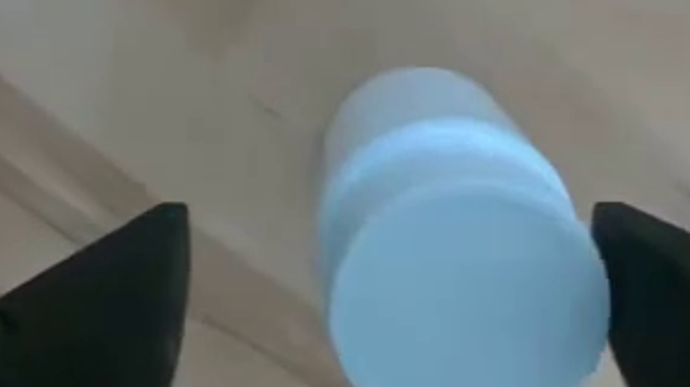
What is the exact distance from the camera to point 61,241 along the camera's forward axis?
0.567ft

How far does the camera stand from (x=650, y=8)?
15.7cm

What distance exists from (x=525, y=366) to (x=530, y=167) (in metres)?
0.025

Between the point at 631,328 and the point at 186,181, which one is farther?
the point at 186,181

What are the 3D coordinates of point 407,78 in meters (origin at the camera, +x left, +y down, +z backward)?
(-0.012, -0.023, -0.152)

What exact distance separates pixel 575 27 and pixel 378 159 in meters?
0.074

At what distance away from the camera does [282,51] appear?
160mm

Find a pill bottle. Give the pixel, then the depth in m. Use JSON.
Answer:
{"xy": [457, 260], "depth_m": 0.093}

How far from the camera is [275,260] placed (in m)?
0.175

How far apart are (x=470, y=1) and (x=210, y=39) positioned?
0.176 ft

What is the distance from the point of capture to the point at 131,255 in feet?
0.280

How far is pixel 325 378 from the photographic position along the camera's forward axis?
0.184m

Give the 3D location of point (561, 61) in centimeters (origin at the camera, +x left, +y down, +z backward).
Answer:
(-4.5, -2.8, -16.1)

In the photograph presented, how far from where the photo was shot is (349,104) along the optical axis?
157mm

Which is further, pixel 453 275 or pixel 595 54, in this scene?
pixel 595 54

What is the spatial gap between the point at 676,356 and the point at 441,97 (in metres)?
0.059

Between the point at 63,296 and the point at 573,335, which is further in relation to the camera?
the point at 573,335

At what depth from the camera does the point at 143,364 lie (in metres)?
0.085
